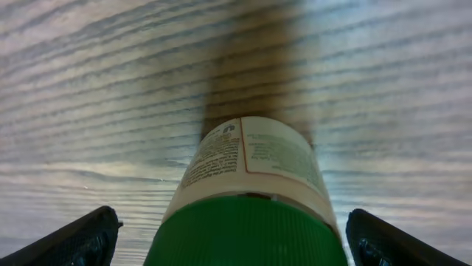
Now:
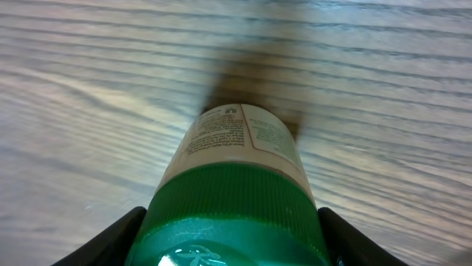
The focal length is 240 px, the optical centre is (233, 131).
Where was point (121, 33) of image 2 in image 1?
[103, 109]
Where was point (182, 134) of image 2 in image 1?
hidden
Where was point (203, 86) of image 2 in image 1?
[196, 135]
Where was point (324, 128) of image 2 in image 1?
[331, 142]
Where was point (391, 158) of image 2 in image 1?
[417, 153]
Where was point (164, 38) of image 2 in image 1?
[144, 102]
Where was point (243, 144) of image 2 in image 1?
moved
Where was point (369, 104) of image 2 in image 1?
[371, 105]
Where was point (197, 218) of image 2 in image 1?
out of view
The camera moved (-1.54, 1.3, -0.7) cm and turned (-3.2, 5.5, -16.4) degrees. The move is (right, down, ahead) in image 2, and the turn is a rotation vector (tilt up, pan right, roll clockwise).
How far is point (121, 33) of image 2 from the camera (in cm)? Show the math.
Same point in image 1: (103, 109)
Lens distortion: small
Without the rotation = (103, 109) rotated by (3.2, -5.5, 16.4) degrees = (85, 52)
Parallax in x = 85 - 121 = -36 px
Pixels from centre = 85 - 233 = -148 px
Depth = (focal length · move right - pixels from centre · move ahead) / parallax = (240 · (-1.54) - (-148) · (-0.7)) / (-36) = (-369.6 - 103.6) / (-36) = -473.2 / (-36) = 13.1 cm
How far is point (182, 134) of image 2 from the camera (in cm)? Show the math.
Same point in image 1: hidden, so can't triangulate
Depth ≈ 15.7 cm
